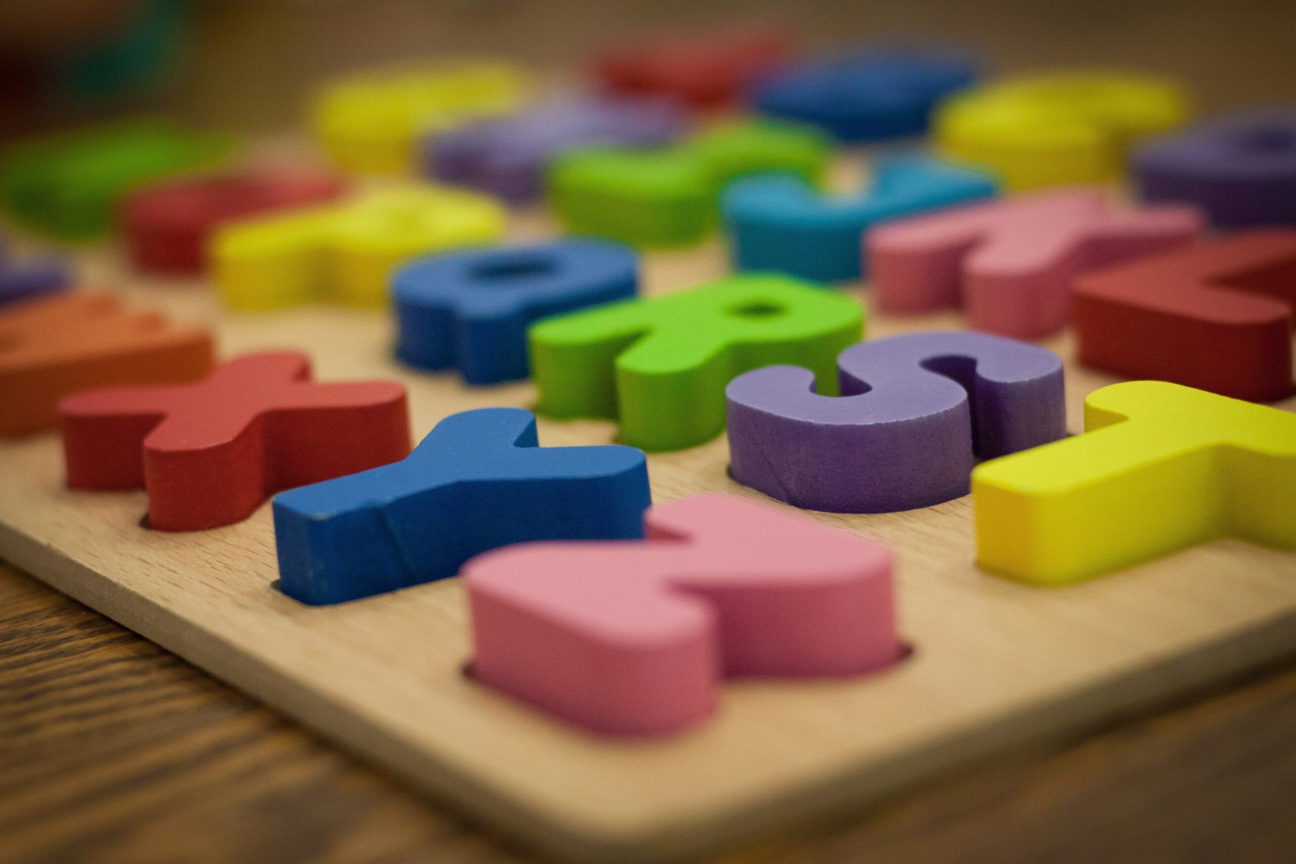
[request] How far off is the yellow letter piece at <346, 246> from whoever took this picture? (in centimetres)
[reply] 35.3
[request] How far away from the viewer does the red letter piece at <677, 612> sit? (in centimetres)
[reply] 20.8
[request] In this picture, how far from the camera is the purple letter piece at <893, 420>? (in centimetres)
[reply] 24.7
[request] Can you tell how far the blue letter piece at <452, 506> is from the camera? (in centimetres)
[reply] 24.0
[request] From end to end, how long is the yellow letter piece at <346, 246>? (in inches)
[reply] 1.8
